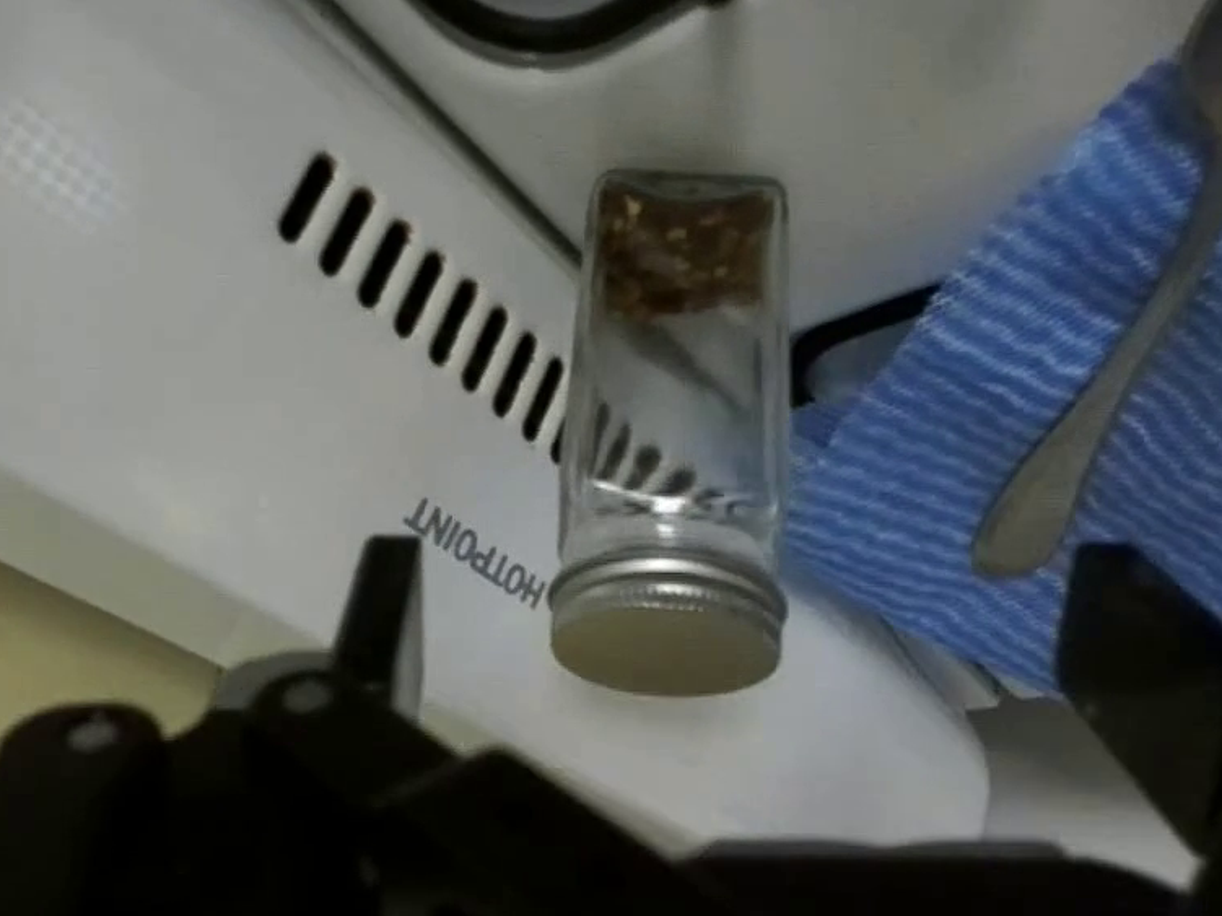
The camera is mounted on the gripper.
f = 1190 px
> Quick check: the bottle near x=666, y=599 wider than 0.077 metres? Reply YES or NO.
NO
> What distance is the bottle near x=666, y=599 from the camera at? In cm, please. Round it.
about 20 centimetres
